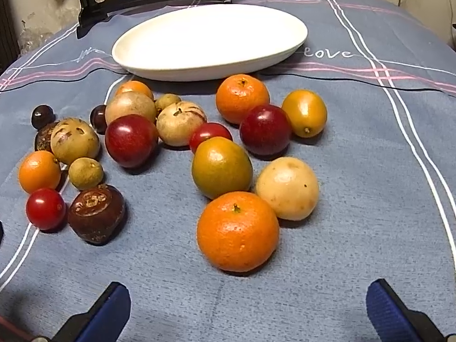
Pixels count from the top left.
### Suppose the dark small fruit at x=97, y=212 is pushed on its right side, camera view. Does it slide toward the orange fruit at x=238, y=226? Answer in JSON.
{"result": "no"}

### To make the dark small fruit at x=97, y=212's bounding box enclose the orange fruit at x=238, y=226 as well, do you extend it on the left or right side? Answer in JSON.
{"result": "right"}

